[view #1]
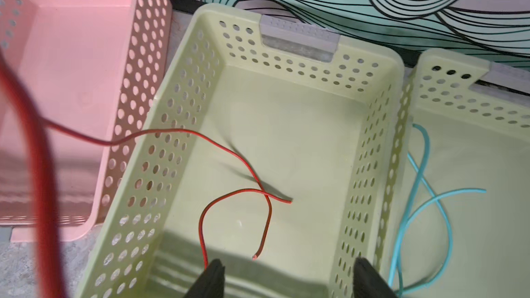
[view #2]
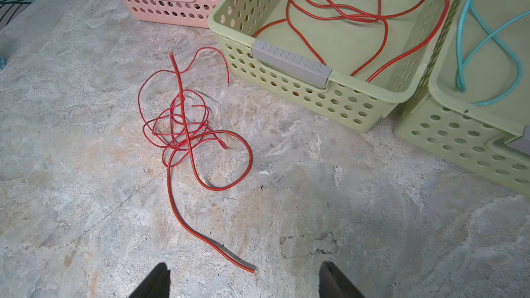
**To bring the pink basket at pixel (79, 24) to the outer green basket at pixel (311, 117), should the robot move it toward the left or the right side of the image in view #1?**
right

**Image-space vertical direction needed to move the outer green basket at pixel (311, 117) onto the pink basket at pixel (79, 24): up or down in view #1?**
up

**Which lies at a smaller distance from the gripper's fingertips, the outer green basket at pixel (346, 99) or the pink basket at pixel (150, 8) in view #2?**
the outer green basket

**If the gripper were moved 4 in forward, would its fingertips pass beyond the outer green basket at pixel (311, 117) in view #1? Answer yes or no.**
no

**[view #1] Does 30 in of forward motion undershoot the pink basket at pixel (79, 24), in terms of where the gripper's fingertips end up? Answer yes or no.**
no

